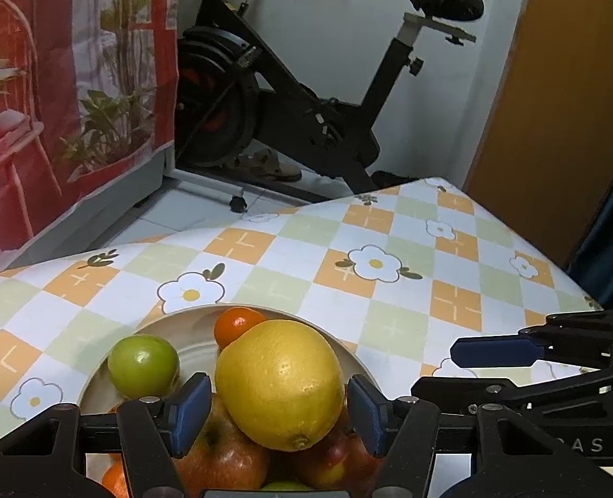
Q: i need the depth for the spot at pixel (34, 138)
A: 66.8cm
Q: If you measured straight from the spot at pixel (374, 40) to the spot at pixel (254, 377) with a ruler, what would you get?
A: 133.9cm
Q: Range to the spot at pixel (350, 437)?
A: 17.8cm
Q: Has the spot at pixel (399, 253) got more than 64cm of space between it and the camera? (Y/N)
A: N
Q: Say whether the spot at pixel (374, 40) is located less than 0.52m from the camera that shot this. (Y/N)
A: N
